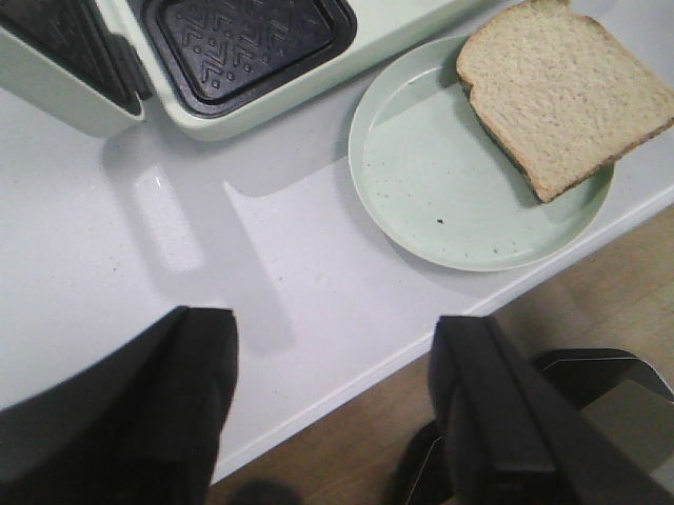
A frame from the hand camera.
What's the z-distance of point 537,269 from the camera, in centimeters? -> 36.0 centimeters
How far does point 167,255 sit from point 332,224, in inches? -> 4.9 inches
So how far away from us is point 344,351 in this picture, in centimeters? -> 35.8 centimeters
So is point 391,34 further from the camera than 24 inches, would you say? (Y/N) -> N
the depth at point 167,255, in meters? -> 0.388 meters
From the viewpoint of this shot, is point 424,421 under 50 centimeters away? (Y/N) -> N
